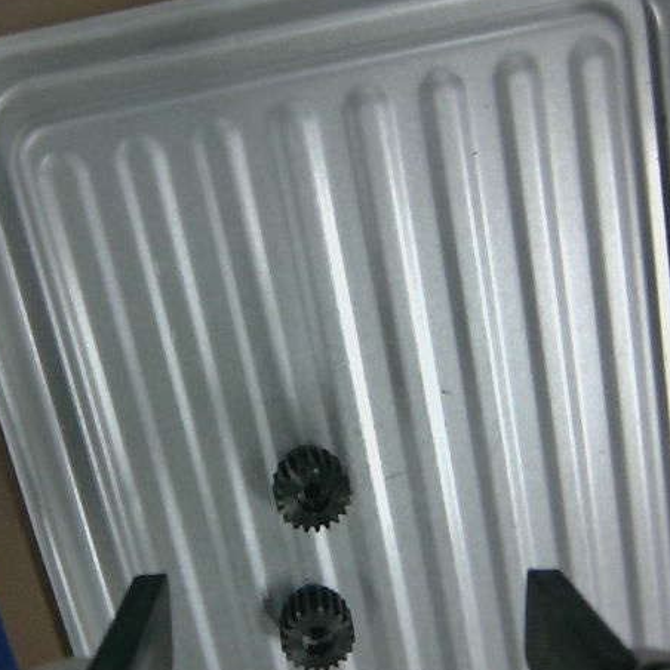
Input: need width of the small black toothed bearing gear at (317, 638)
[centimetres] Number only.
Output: 2.1
